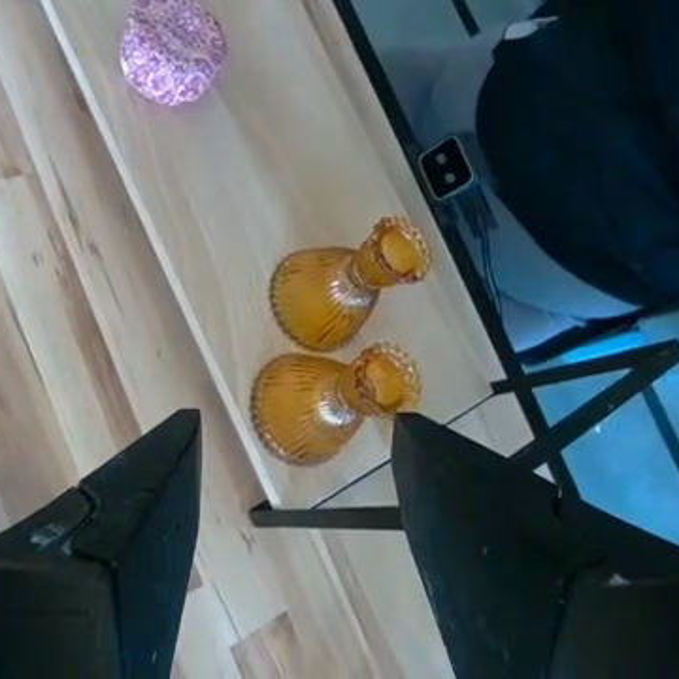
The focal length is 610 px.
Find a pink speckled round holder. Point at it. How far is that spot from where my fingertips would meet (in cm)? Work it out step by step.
Where the fingertips would meet: pixel (306, 452), depth ≈ 11.0 cm
Pink speckled round holder: pixel (176, 48), depth ≈ 36.4 cm
Forward = object depth - fingertip depth = 36.4 - 11.0 = 25.4 cm
Right of the fingertips ≈ -5.4 cm
Down from the fingertips ≈ -19.7 cm
Total distance = √(forward² + right² + down²) = √(25.4² + (-5.4)² + (-19.7)²) = 32.6 cm
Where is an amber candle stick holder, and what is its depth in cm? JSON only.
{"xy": [331, 280], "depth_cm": 37.0}
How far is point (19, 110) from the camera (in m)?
0.403
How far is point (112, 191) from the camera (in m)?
0.417
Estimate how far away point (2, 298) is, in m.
0.367
